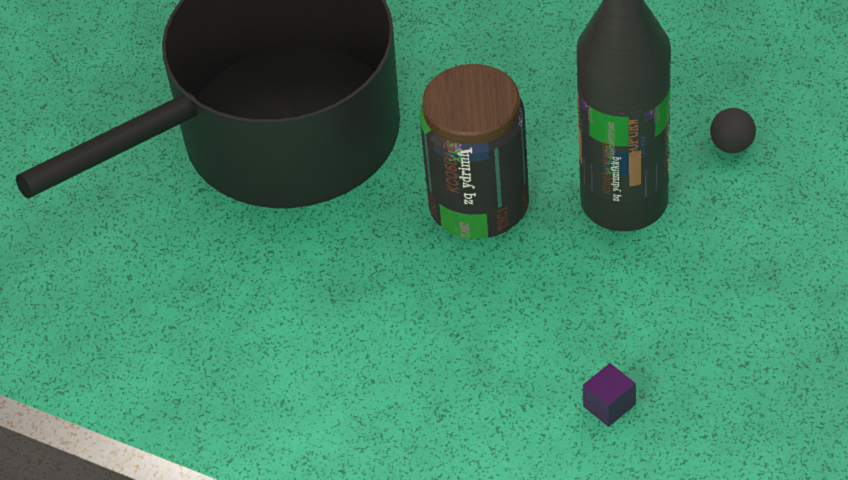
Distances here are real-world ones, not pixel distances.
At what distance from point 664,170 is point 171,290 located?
42.9 cm

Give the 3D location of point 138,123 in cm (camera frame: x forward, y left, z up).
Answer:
(201.7, 23.7, 9.7)

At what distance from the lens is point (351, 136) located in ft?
6.785

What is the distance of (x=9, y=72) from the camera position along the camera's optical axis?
223.9 centimetres

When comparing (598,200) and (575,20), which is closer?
(598,200)

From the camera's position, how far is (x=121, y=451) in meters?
1.504

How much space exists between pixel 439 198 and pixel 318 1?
0.814 feet

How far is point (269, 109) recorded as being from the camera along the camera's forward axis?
7.157 feet

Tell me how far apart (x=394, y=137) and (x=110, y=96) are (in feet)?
0.890

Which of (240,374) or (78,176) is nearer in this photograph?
(240,374)

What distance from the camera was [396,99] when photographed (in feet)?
6.978

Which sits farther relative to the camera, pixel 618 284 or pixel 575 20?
pixel 575 20

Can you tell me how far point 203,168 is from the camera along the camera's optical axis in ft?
6.955

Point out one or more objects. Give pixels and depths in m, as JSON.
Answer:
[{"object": "block", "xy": [609, 394], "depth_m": 1.926}, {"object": "jar", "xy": [474, 151], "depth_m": 1.982}]

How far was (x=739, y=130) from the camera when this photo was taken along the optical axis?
2.087 meters

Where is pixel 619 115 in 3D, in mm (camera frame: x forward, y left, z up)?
(1956, -158, 100)

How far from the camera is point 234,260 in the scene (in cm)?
207.8

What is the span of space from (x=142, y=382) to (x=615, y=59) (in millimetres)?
471
